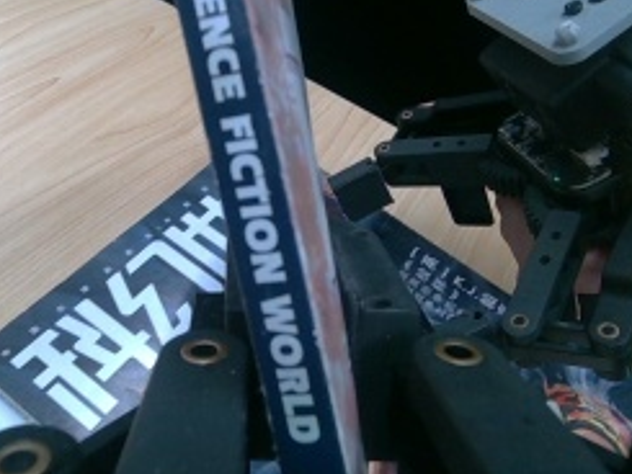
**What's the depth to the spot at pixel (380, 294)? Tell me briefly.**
Somewhere near 0.083 metres.

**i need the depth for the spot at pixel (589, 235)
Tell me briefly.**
0.191 metres, roughly.

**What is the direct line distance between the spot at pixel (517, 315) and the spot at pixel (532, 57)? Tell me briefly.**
Around 0.080 metres, point to point.

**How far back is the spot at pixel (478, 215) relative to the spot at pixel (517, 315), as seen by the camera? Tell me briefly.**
The gap is 0.071 metres.

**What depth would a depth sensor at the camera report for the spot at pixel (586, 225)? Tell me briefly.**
0.189 metres.

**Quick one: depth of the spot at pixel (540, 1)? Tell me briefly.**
Around 0.178 metres.

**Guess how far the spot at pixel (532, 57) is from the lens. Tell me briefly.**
Depth: 0.184 metres.

